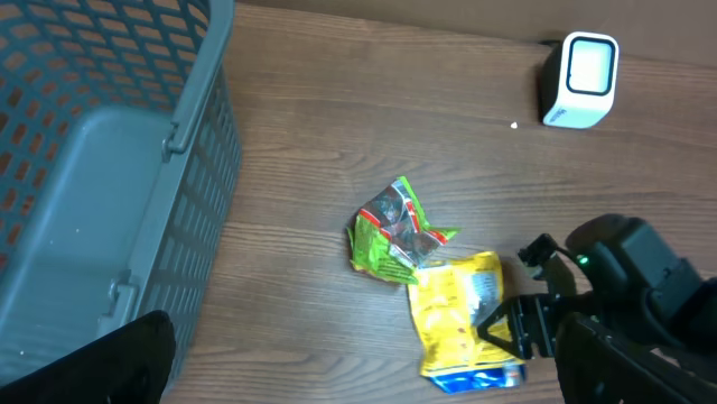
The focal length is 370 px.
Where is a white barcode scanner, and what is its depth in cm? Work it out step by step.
Position in the image: (578, 74)
Edge pixels: (572, 127), (583, 32)
Span in the image = √((583 − 572)² + (127 − 32)²) = 96 px
Physical span ≈ 14.0 cm
Depth = focal length × physical span ÷ span in the image = 370 × 14.0 ÷ 96 = 54.0 cm
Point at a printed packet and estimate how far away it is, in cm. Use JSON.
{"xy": [456, 293], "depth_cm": 49.2}
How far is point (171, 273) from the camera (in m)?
0.303
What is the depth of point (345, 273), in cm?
50.3
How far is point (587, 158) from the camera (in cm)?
58.9
